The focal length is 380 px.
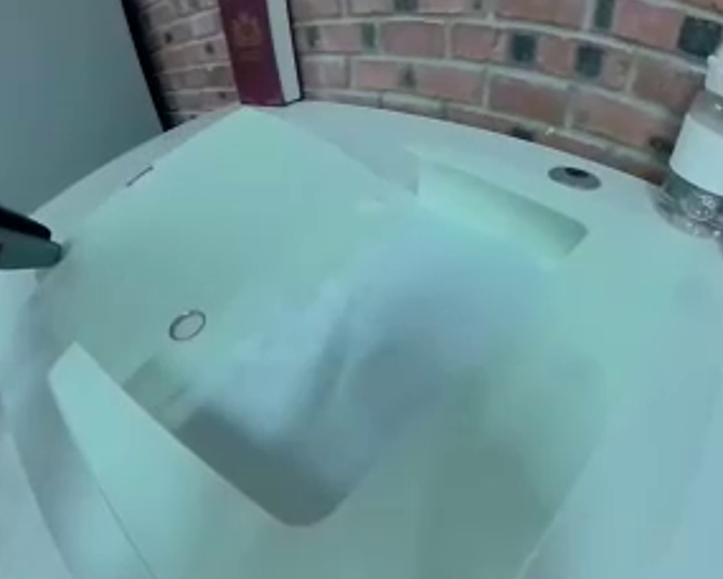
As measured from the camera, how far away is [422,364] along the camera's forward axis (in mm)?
218

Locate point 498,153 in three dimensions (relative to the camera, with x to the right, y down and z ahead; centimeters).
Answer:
(15.5, -16.8, 44.6)

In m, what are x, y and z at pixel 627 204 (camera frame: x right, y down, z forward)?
(0.260, -0.101, 0.339)

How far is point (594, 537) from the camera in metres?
0.125

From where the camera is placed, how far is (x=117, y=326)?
0.299m

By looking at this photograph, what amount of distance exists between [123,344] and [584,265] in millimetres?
357

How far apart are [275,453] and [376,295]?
0.127 m

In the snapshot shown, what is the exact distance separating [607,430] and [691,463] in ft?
0.169

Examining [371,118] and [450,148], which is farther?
[371,118]

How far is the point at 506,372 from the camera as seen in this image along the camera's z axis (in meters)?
0.205

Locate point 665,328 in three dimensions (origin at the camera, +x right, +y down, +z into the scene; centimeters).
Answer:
(20.4, 1.6, 21.1)

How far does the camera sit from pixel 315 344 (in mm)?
245

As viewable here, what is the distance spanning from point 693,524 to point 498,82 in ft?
1.718

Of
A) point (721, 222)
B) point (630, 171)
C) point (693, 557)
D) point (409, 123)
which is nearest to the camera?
point (693, 557)

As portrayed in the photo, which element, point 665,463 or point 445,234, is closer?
point 665,463

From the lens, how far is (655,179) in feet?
1.251

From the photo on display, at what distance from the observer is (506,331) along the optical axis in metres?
0.229

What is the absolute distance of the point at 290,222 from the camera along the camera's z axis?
0.366 m

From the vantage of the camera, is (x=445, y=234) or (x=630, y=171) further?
(x=630, y=171)

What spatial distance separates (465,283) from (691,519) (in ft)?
0.668

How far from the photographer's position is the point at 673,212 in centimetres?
30.2

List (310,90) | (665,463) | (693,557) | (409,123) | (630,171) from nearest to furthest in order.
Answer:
(693,557) → (665,463) → (630,171) → (409,123) → (310,90)

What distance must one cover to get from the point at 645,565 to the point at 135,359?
336 millimetres
